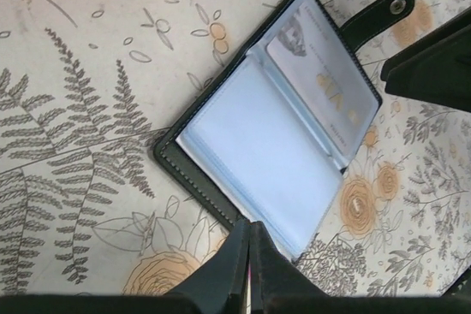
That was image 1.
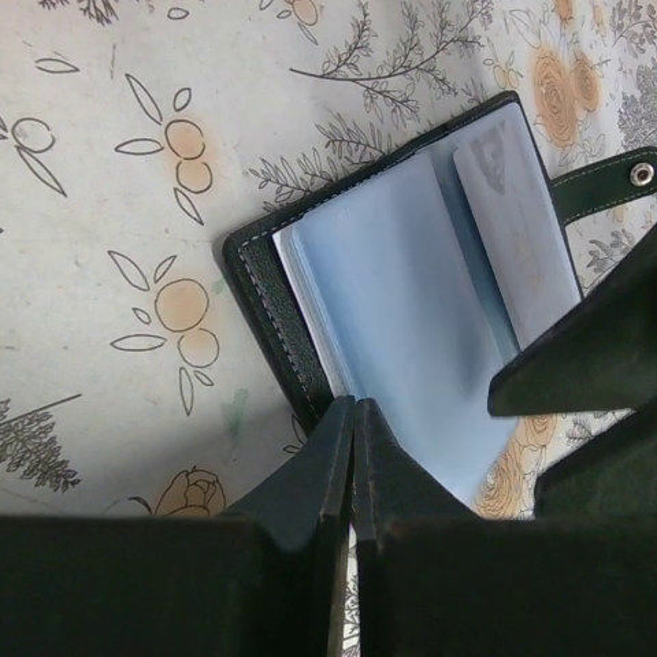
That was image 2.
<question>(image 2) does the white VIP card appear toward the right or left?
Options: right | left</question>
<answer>right</answer>
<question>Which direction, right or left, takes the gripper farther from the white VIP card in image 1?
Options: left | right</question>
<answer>left</answer>
